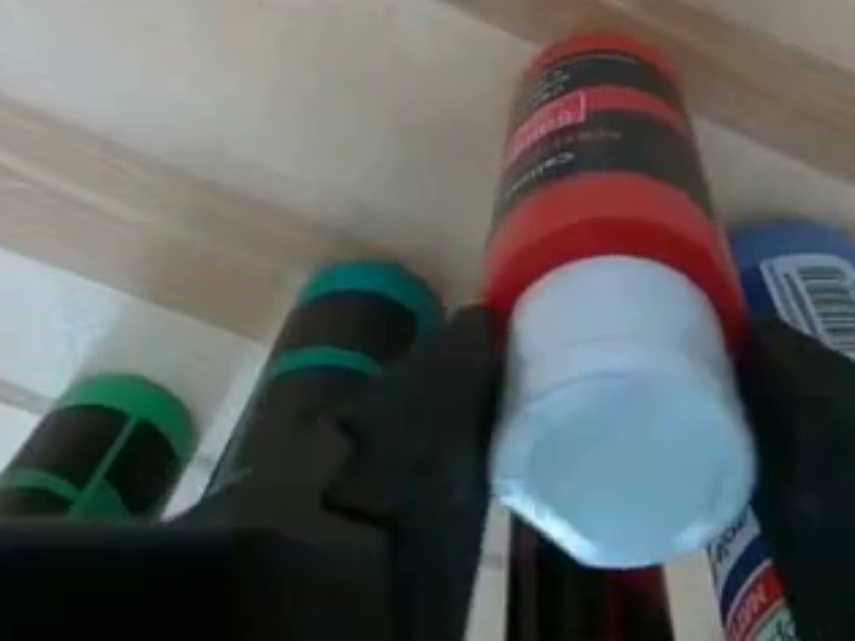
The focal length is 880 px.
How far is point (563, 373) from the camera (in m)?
0.085
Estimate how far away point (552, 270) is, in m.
0.100
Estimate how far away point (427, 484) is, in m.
0.067
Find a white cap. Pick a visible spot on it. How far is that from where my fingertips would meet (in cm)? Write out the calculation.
Where the fingertips would meet: at (625, 343), depth: about 10.9 cm
White cap: at (622, 446), depth: about 8.6 cm
Ahead = object depth - fingertip depth = 8.6 - 10.9 = -2.3 cm
Right of the fingertips: about -0.2 cm
Down from the fingertips: about 0.6 cm
Distance = sqrt(ahead^2 + right^2 + down^2) = sqrt((-2.3)^2 + (-0.2)^2 + 0.6^2) = 2.4 cm
